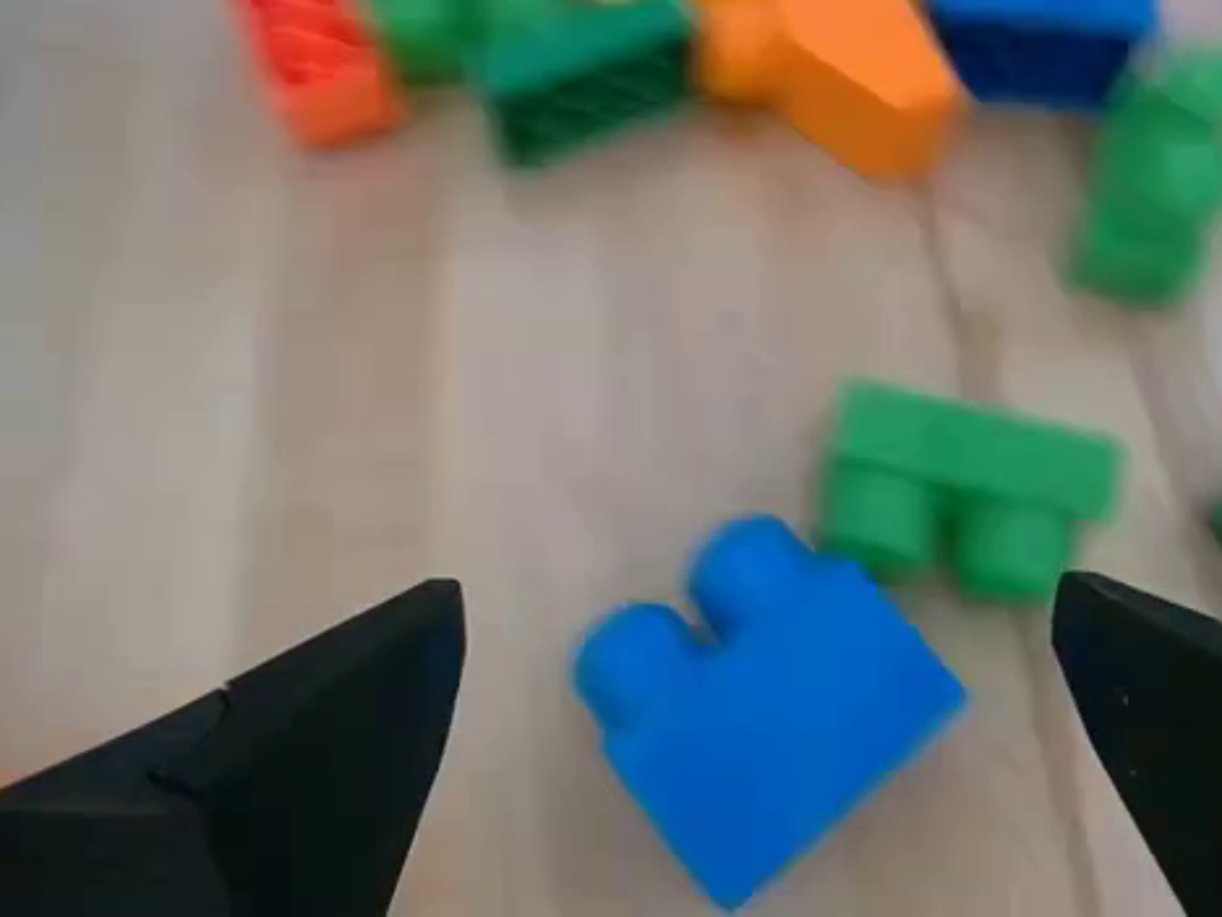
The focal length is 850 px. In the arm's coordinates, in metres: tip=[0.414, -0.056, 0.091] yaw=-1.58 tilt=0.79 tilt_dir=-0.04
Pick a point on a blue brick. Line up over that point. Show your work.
Blue brick: at (766, 698)
Going straight down, the gripper lands at: (720, 688)
Error right in the picture ≈ 0.008 m
Error up in the picture ≈ -0.002 m
Picture right, in the arm's axes = (cos(yaw), sin(yaw)) = (cos(-1.58), sin(-1.58)) = (-0.009, -1.000)
Picture up, in the arm's axes = (-sin(yaw), cos(yaw)) = (1.000, -0.009)
Move = error right × picture right + error up × picture up = 0.008 × (-0.009, -1.000) + (-0.002) × (1.000, -0.009) = (-0.002, -0.008) m
Goal = tip + move = (0.414, -0.056) + (-0.002, -0.008) = (0.412, -0.064) m
Distance to move = √((-0.002)² + (-0.008)²) = 0.008 m
Already lined up (within 0.02 m)? 0.008 < 0.02, so yes
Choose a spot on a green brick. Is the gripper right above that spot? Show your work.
Green brick: at (967, 479)
Going straight down, the gripper lands at: (720, 688)
Error right in the picture ≈ 0.054 m
Error up in the picture ≈ 0.043 m
Picture right, in the arm's axes = (cos(yaw), sin(yaw)) = (cos(-1.58), sin(-1.58)) = (-0.009, -1.000)
Picture up, in the arm's axes = (-sin(yaw), cos(yaw)) = (1.000, -0.009)
Move = error right × picture right + error up × picture up = 0.054 × (-0.009, -1.000) + 0.043 × (1.000, -0.009) = (0.043, -0.054) m
Goal = tip + move = (0.414, -0.056) + (0.043, -0.054) = (0.457, -0.110) m
Distance to move = √(0.043² + (-0.054)²) = 0.069 m
Lined up (within 0.02 m)? 0.069 ≥ 0.02, so no
